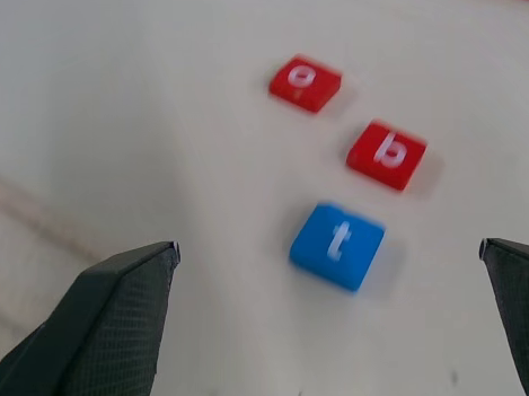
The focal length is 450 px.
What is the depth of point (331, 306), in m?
0.178
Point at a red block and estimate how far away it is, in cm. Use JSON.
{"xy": [306, 84], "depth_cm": 25.0}
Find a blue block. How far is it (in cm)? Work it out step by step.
Position in the image: (335, 245)
Opposite edges: (302, 228), (371, 260)
Apparent span = sqrt((371 - 302)**2 + (260 - 228)**2) = 76 px
True span ~ 3.3 cm
Distance from the camera = focal length * true span / apparent span = 450 * 3.3 / 76 = 19.5 cm
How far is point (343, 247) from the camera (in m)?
0.188
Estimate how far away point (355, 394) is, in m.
0.158
